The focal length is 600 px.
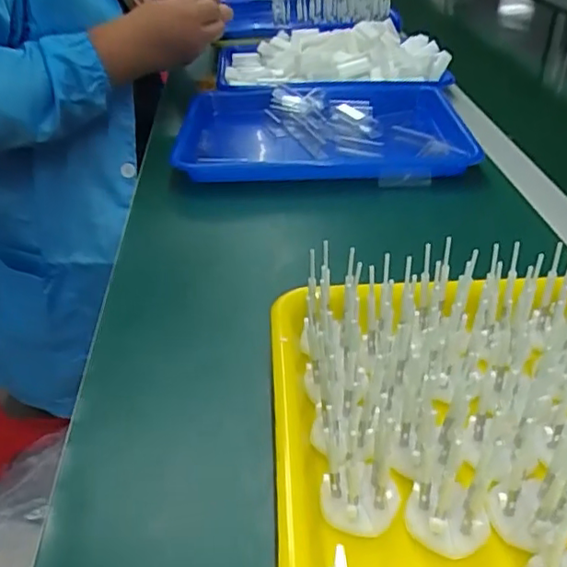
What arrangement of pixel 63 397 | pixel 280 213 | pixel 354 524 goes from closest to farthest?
pixel 354 524 < pixel 280 213 < pixel 63 397

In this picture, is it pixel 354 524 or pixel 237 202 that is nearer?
pixel 354 524

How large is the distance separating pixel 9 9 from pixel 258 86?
31.7 centimetres

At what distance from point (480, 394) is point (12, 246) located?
0.74m

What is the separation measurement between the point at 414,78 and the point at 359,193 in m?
0.32

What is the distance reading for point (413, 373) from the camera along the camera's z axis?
0.36 meters

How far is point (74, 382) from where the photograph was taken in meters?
1.01

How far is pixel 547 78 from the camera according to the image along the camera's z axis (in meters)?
2.34

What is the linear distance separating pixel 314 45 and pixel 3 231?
1.766ft

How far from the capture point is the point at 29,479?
0.56 meters

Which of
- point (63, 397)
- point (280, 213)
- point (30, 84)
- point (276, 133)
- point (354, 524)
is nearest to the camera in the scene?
point (354, 524)

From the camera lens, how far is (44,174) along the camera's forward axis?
815mm

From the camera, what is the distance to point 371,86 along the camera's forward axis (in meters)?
0.81

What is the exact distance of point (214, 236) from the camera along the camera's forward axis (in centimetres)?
58.7

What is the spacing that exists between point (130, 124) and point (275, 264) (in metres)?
0.39

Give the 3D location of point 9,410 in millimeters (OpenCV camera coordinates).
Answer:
(-529, 244, 1149)

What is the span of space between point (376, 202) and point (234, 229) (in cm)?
14.6

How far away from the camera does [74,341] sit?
95.6 cm

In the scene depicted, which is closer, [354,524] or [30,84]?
[354,524]

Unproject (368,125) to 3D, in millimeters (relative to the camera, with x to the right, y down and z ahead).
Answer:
(109, -201, 759)

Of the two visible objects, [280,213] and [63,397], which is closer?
[280,213]

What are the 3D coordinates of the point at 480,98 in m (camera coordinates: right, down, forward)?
(0.347, -0.326, 1.045)

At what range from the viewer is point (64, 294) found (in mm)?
896
